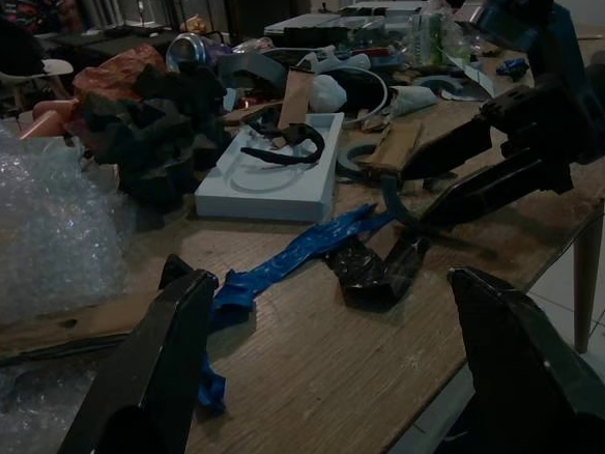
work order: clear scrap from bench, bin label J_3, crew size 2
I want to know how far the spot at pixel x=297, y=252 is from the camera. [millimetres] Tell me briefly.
Somewhere near 298 mm.

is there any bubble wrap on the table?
yes, on the left

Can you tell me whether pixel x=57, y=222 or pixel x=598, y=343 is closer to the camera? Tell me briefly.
Pixel x=57, y=222.

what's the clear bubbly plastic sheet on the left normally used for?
protecting things during packing

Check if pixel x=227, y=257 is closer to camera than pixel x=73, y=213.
no

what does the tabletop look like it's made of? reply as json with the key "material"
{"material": "wood"}

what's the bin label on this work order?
J_3

